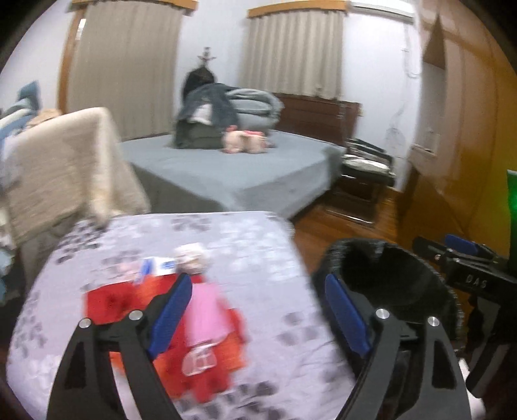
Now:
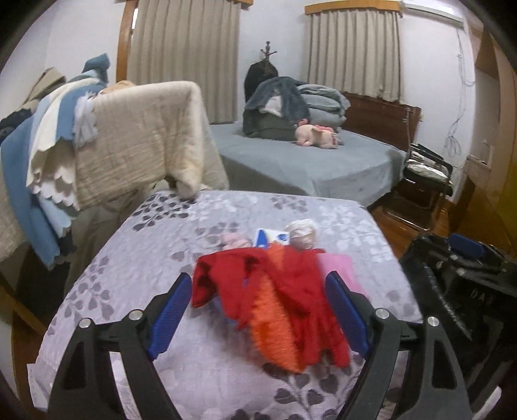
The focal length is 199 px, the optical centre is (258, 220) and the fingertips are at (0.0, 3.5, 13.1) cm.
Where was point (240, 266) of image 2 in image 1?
[105, 303]
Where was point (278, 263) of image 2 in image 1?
[148, 296]
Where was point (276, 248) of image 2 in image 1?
[147, 281]
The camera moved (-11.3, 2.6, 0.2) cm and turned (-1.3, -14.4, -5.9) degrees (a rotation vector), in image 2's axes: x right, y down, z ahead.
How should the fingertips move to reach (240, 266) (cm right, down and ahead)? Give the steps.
Same point in image 1: (105, 303)
Lens distortion: too large to triangulate
Estimated depth ≈ 18.9 cm
Right of the camera = (x − centre x) × depth ÷ focal length = (240 − 258) × 18.9 ÷ 199 = -1.7 cm
Down from the camera = (y − centre y) × depth ÷ focal length = (266 − 220) × 18.9 ÷ 199 = 4.4 cm
Offset = (right, down, depth) − fingertips = (-1.7, 4.4, 18.9) − (0.0, 3.5, 13.1) = (-1.7, 0.9, 5.8) cm
Between the fingers? no
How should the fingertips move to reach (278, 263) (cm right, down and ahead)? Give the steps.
Same point in image 1: (148, 296)
Lens distortion: too large to triangulate
Estimated depth ≈ 23.3 cm
Right of the camera ≈ 2.3 cm
Down from the camera ≈ 5.2 cm
Offset = (right, down, depth) − fingertips = (2.3, 5.2, 23.3) − (0.0, 3.5, 13.1) = (2.3, 1.7, 10.2) cm
Between the fingers? no
